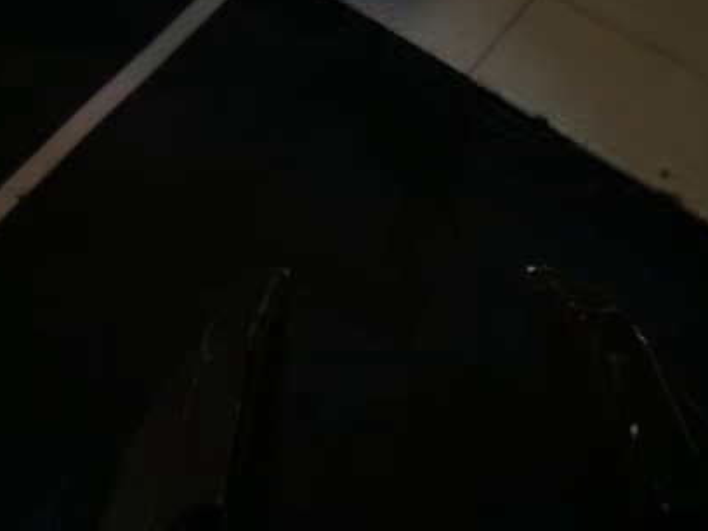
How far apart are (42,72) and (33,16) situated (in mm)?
94

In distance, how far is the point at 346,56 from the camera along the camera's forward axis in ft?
2.869

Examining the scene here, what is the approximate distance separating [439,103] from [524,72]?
0.117m

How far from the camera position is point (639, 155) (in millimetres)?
818

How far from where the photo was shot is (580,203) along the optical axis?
0.801 m

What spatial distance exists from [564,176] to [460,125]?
0.137 metres

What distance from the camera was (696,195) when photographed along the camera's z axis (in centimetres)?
80.1

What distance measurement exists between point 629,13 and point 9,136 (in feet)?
2.621

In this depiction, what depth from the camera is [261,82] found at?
865 mm

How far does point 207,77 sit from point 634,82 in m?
0.533

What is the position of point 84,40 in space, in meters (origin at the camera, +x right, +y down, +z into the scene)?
(-0.350, -0.292, 0.899)

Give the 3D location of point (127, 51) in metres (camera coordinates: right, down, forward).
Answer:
(-0.291, -0.276, 0.890)

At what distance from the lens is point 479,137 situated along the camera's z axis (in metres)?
0.832

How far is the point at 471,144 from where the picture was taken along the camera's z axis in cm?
82.9

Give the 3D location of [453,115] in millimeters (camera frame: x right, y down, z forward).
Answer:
(122, -184, 843)

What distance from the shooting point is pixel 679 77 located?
2.781 ft

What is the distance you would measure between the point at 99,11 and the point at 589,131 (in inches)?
25.61

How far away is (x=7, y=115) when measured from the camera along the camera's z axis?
0.868 meters
